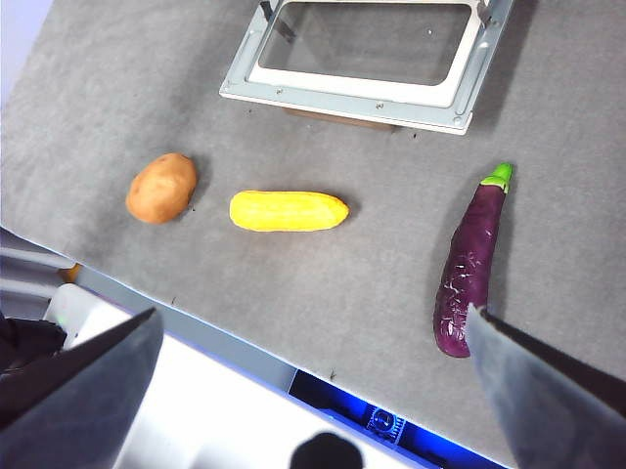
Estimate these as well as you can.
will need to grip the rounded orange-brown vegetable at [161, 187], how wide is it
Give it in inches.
2.6 inches.
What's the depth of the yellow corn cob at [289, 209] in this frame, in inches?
17.4 inches.
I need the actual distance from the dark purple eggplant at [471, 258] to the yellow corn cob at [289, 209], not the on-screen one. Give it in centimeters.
18.1 centimeters.
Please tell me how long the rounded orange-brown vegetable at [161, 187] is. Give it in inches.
3.7 inches.
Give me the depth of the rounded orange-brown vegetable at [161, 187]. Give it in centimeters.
50.9 centimeters.
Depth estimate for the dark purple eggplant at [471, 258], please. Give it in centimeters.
35.6 centimeters.
